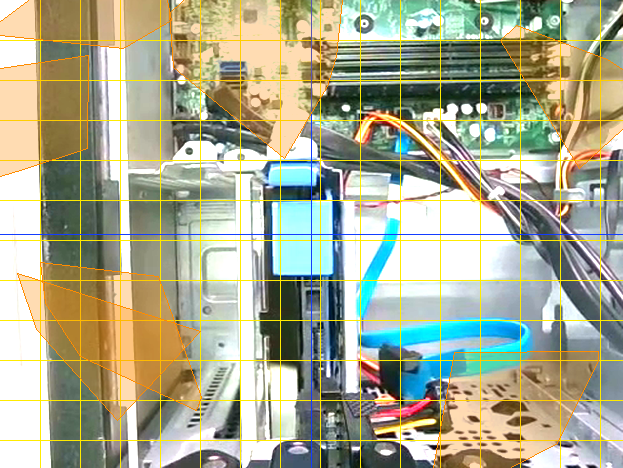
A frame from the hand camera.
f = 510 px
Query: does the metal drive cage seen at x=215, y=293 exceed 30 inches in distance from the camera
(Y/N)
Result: N
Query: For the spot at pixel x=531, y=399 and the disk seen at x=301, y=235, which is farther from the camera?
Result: spot at pixel x=531, y=399
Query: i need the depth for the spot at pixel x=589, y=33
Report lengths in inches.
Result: 12.8
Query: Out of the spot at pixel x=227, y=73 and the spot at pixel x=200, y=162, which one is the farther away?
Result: spot at pixel x=227, y=73
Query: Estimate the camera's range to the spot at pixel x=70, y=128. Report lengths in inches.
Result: 6.3
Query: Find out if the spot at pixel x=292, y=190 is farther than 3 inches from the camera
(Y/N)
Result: Y
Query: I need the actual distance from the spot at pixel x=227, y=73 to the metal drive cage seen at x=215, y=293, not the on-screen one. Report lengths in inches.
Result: 5.6
